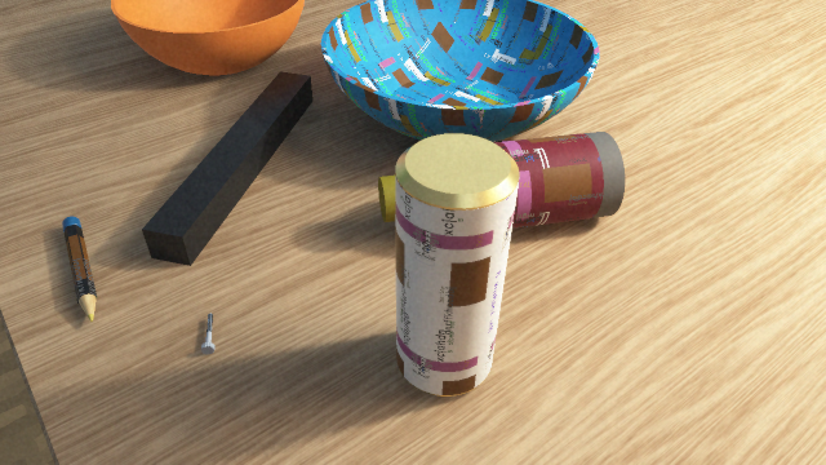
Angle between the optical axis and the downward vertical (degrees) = 49
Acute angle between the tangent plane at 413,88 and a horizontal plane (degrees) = 1
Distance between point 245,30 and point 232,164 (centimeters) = 15.1
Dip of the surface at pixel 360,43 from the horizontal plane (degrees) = 55
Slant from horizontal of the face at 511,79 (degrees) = 37
